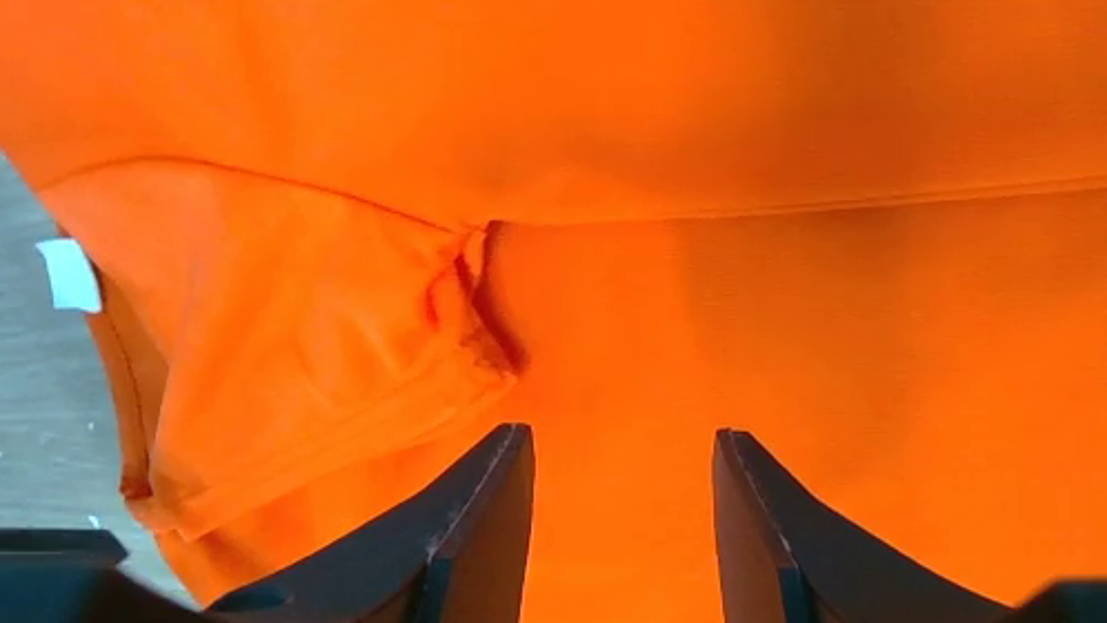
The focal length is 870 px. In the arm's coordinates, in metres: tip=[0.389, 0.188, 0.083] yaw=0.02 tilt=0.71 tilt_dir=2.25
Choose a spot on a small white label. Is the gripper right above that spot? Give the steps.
Small white label: at (70, 270)
Going straight down, the gripper lands at: (751, 340)
Error right in the image ≈ -0.246 m
Error up in the image ≈ -0.010 m, ignoring height (the point only appears above the landing spot because of the viewpoint)
Image right, in the arm's axes = (cos(yaw), sin(yaw)) = (cos(0.02), sin(0.02)) = (1.000, 0.020)
Image up, in the arm's axes = (-sin(yaw), cos(yaw)) = (-0.020, 1.000)
Move = error right × image right + error up × image up = -0.246 × (1.000, 0.020) + (-0.010) × (-0.020, 1.000) = (-0.246, -0.015) m
Target = tip + move = (0.389, 0.188) + (-0.246, -0.015) = (0.143, 0.173) m
Length of the move = √((-0.246)² + (-0.015)²) = 0.246 m
Lined up (within 0.02 m)? 0.246 ≥ 0.02, so no
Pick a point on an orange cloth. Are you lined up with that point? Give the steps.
Orange cloth: at (901, 143)
Going straight down, the gripper lands at: (751, 340)
Error right in the image ≈ 0.030 m
Error up in the image ≈ 0.046 m
Image right, in the arm's axes = (cos(yaw), sin(yaw)) = (cos(0.02), sin(0.02)) = (1.000, 0.020)
Image up, in the arm's axes = (-sin(yaw), cos(yaw)) = (-0.020, 1.000)
Move = error right × image right + error up × image up = 0.030 × (1.000, 0.020) + 0.046 × (-0.020, 1.000) = (0.029, 0.047) m
Target = tip + move = (0.389, 0.188) + (0.029, 0.047) = (0.418, 0.235) m
Length of the move = √(0.029² + 0.047²) = 0.055 m
Lined up (within 0.02 m)? 0.055 ≥ 0.02, so no
